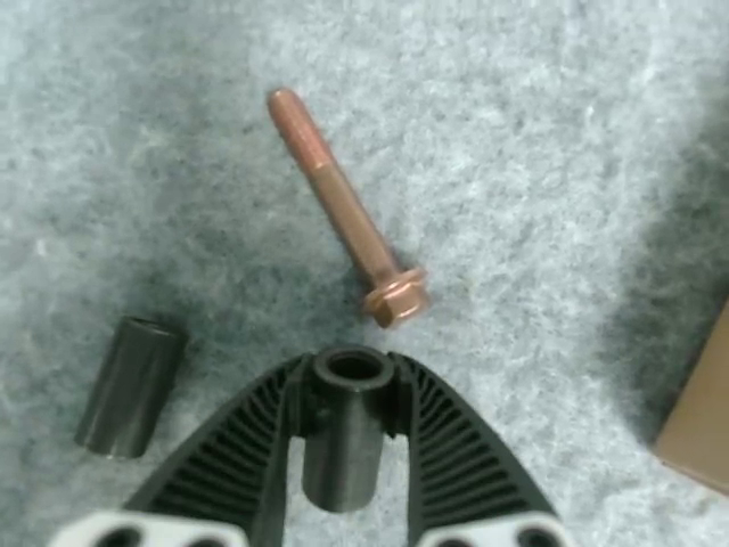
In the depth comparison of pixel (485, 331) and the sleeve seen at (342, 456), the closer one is the sleeve seen at (342, 456).
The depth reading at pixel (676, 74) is 14.7 cm.
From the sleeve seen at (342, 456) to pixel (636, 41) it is 14.0 cm.
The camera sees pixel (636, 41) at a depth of 14.9 cm.
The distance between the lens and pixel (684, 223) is 14.0 cm.
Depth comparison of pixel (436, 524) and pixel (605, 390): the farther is pixel (605, 390).
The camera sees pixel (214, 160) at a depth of 14.8 cm.
